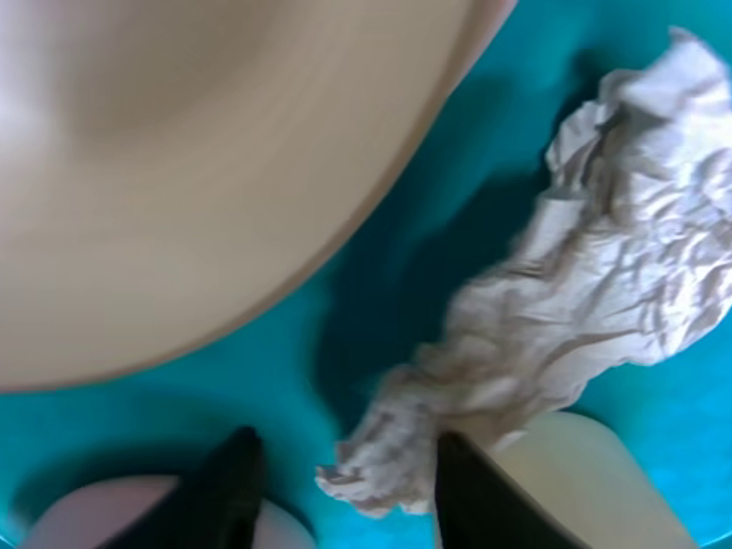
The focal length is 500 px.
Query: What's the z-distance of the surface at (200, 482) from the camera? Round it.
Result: 3 inches.
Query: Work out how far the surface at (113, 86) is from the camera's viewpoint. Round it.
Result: 3 inches.
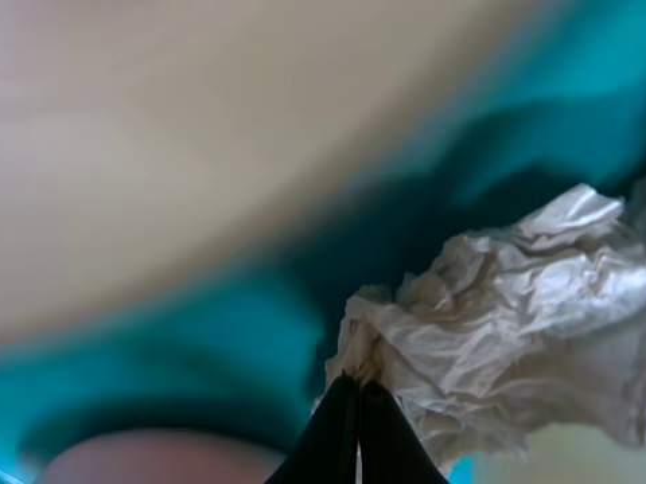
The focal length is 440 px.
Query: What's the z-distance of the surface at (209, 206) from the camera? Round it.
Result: 3 inches.
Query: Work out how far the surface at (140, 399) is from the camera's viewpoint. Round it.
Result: 5 inches.
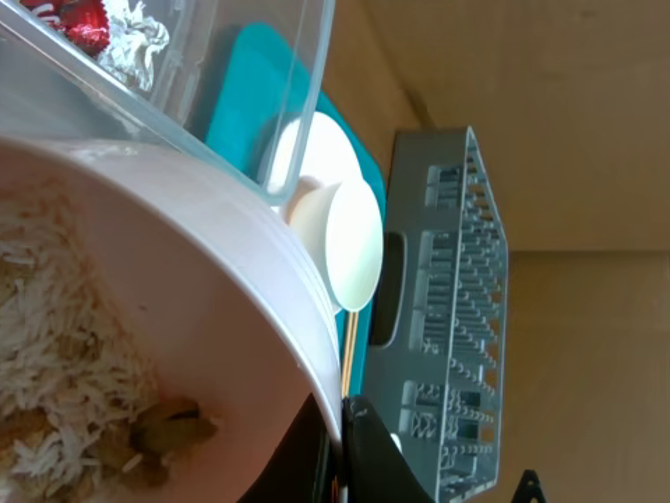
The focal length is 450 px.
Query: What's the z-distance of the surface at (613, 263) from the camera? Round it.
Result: 45 inches.
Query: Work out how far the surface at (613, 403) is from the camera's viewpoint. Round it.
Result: 41 inches.
